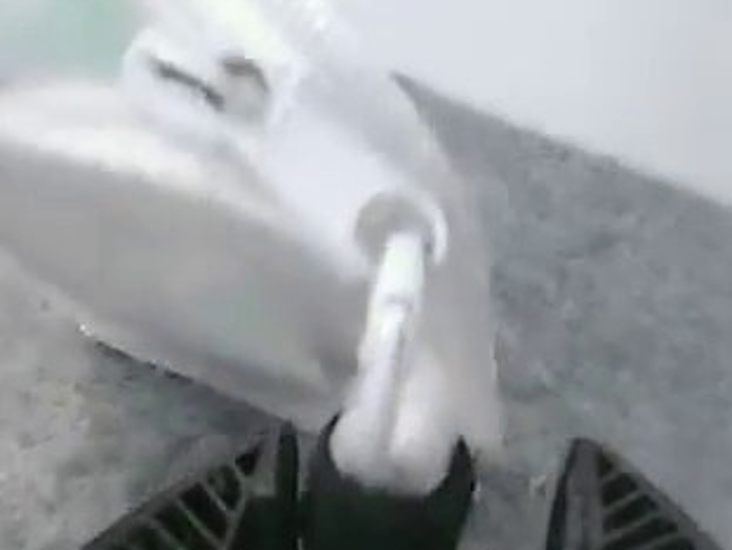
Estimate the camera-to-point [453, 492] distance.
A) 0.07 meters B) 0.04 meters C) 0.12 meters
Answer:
C)
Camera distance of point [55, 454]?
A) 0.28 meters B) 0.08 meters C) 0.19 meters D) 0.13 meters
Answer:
A)
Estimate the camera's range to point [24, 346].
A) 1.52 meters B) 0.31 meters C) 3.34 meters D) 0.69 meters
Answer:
B)
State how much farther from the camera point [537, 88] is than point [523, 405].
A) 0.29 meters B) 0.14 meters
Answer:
B)
